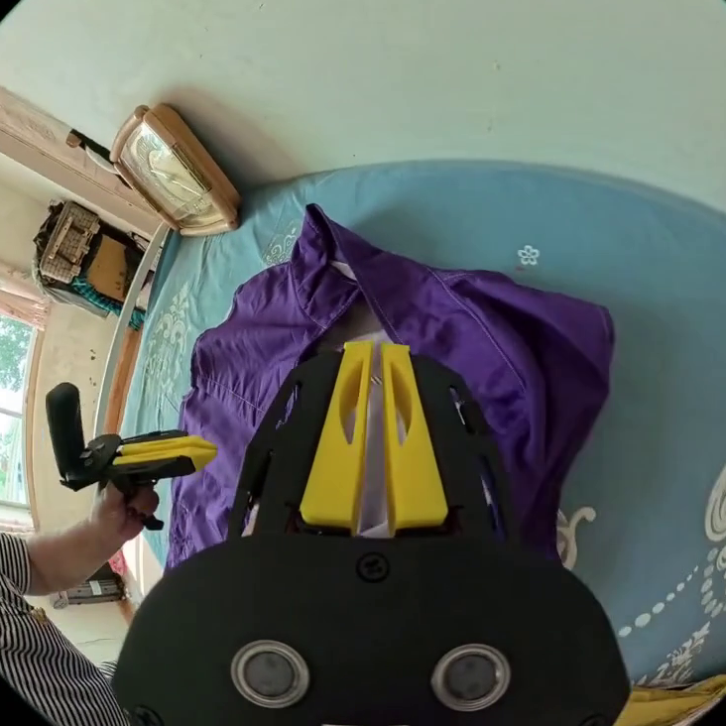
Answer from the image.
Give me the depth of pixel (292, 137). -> 32.9 centimeters
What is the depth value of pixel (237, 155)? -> 39.6 centimeters
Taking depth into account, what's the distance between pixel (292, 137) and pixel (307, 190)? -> 9.5 centimeters
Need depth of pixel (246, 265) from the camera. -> 44.8 centimeters
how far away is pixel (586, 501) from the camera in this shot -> 16.9 centimeters
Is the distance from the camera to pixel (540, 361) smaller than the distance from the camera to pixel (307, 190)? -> Yes
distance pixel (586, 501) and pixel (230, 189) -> 68.2 centimeters
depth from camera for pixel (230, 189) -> 44.1 centimeters
